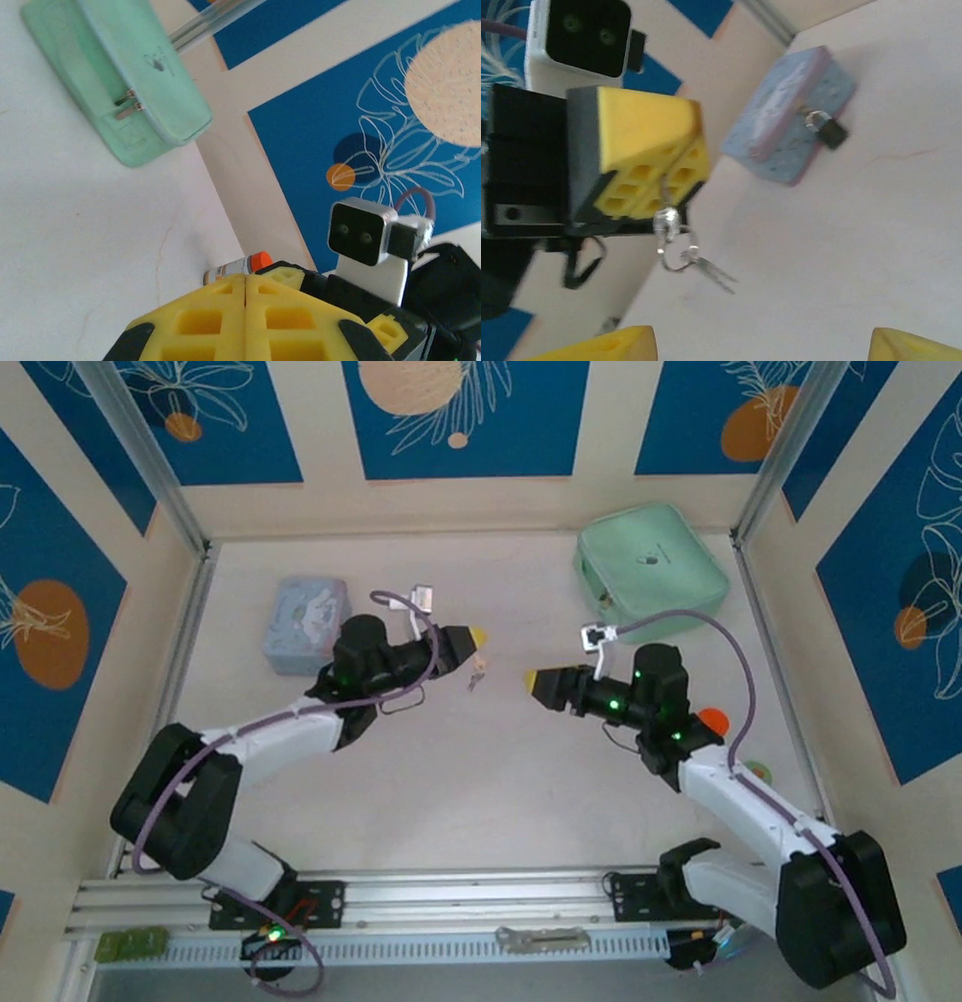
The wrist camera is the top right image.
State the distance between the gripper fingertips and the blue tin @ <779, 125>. roughly 15.6 in
